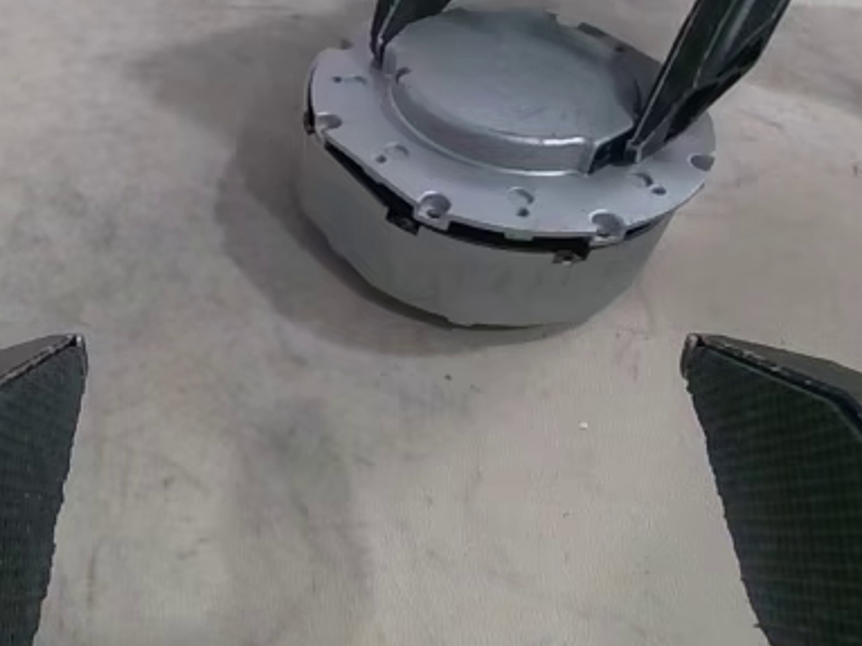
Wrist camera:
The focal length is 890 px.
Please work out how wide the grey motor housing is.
9 centimeters
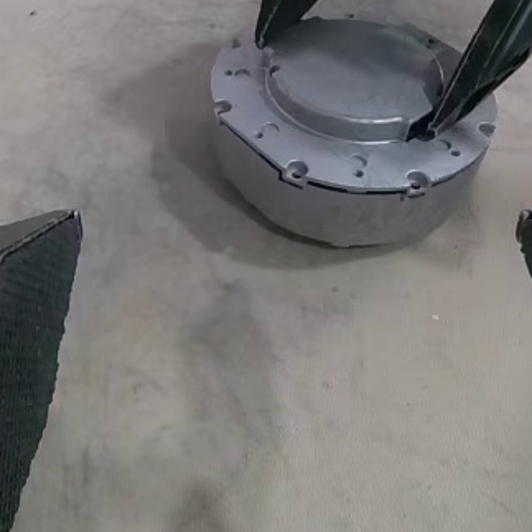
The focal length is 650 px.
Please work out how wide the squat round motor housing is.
9 centimeters
